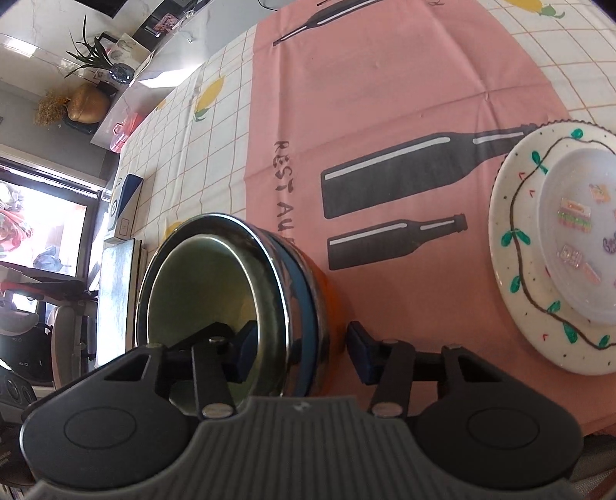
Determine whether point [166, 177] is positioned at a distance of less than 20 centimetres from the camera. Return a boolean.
false
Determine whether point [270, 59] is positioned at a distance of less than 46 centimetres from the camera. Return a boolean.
true
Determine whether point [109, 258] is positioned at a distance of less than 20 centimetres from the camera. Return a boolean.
false
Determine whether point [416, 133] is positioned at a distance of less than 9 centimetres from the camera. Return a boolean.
false
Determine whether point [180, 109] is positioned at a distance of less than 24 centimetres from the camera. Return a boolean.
false
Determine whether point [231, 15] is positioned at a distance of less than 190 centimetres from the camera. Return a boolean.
true
